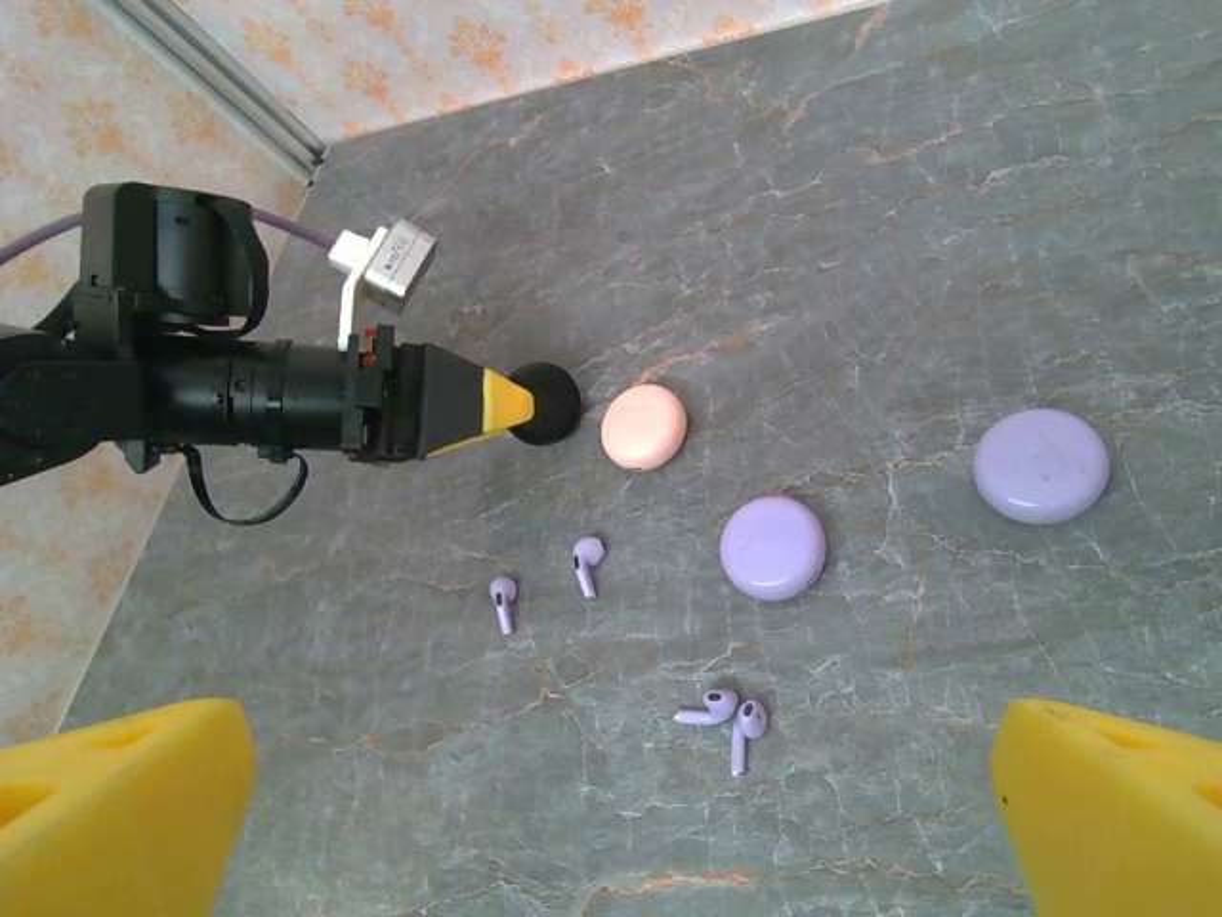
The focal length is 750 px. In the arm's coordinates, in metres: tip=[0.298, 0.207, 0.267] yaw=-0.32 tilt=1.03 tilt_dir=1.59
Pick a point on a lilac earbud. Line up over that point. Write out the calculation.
Lilac earbud: pixel (718, 702)
Spot straight below the gripper: (937, 810)
Gap right in the image ≈ -0.083 m
Gap up in the image ≈ 0.046 m
Image right, in the arm's axes = (cos(yaw), sin(yaw)) = (cos(-0.32), sin(-0.32)) = (0.949, -0.315)
Image up, in the arm's axes = (-sin(yaw), cos(yaw)) = (0.315, 0.949)
Move = gap right × image right + gap up × image up = -0.083 × (0.949, -0.315) + 0.046 × (0.315, 0.949) = (-0.064, 0.070) m
Target = tip + move = (0.298, 0.207) + (-0.064, 0.070) = (0.234, 0.277) m
Length of the move = √((-0.064)² + 0.070²) = 0.095 m
Already lined up (within 0.02 m)? 0.095 ≥ 0.02, so no
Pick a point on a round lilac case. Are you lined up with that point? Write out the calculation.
Round lilac case: pixel (774, 543)
Spot straight below the gripper: (937, 810)
Gap right in the image ≈ -0.047 m
Gap up in the image ≈ 0.112 m
Image right, in the arm's axes = (cos(yaw), sin(yaw)) = (cos(-0.32), sin(-0.32)) = (0.949, -0.315)
Image up, in the arm's axes = (-sin(yaw), cos(yaw)) = (0.315, 0.949)
Move = gap right × image right + gap up × image up = -0.047 × (0.949, -0.315) + 0.112 × (0.315, 0.949) = (-0.009, 0.121) m
Target = tip + move = (0.298, 0.207) + (-0.009, 0.121) = (0.289, 0.328) m
Length of the move = √((-0.009)² + 0.121²) = 0.121 m
Lined up (within 0.02 m)? 0.121 ≥ 0.02, so no
